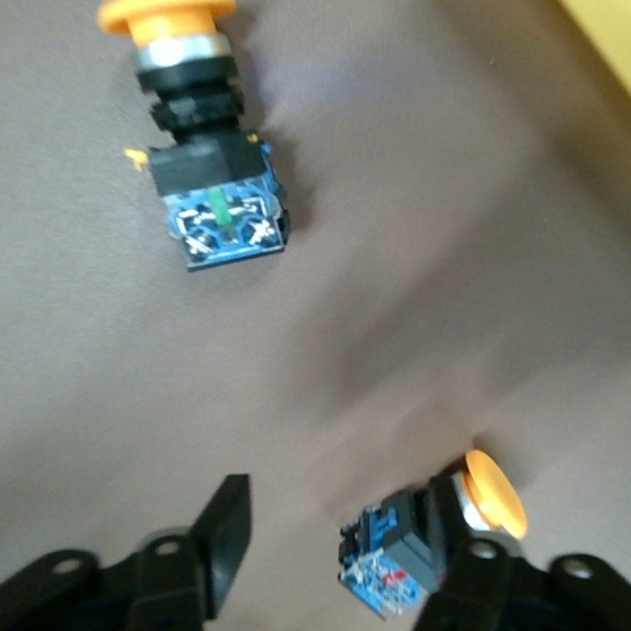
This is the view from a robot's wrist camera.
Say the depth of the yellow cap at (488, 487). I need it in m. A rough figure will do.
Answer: Around 0.20 metres
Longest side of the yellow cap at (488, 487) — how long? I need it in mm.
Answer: Around 39 millimetres
